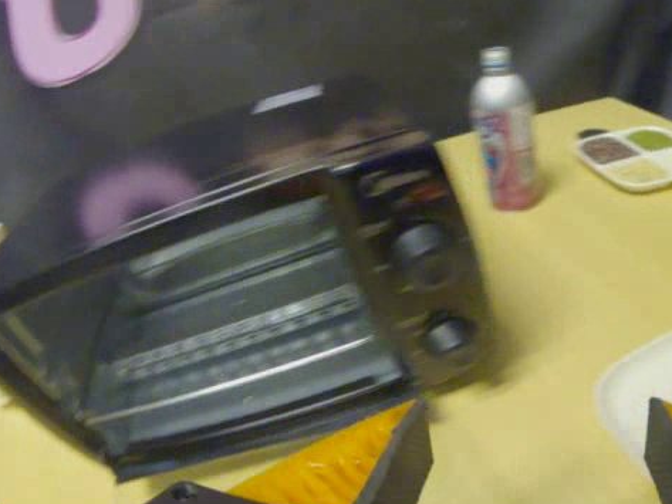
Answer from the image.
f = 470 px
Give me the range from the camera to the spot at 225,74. That's 62.0 centimetres.
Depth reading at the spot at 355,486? About 10.0 centimetres.
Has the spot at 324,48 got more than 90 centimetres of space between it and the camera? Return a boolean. False
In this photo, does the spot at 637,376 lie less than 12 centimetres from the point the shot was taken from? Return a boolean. False
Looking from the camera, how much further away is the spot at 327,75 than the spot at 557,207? by 21.0 centimetres
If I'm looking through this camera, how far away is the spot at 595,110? 61.6 centimetres from the camera.
